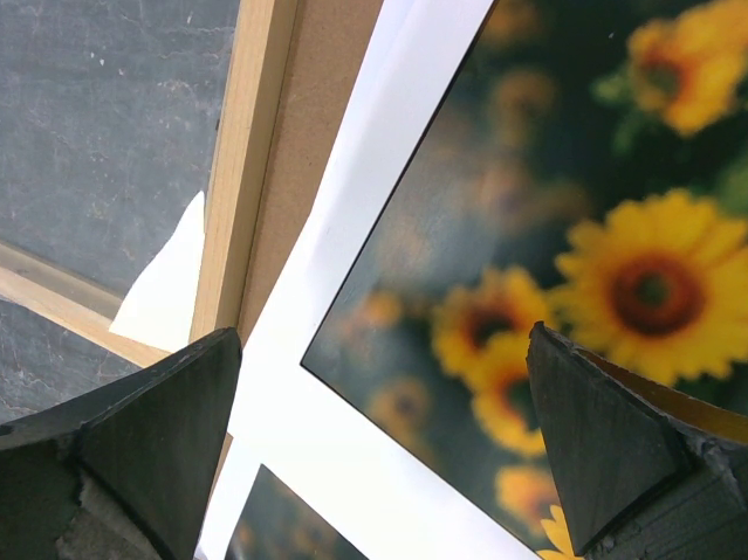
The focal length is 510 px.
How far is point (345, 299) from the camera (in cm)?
19.1
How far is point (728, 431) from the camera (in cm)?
7.3
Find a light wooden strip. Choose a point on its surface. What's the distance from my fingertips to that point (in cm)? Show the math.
Where the fingertips would meet: pixel (381, 338), depth ≈ 15.0 cm
Light wooden strip: pixel (47, 290), depth ≈ 24.5 cm
Forward = object depth - fingertip depth = 24.5 - 15.0 = 9.5 cm
Right of the fingertips ≈ -16.5 cm
Down from the fingertips ≈ -1.2 cm
Distance = √(forward² + right² + down²) = √(9.5² + (-16.5)² + (-1.2)²) = 19.1 cm
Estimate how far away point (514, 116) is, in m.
0.158
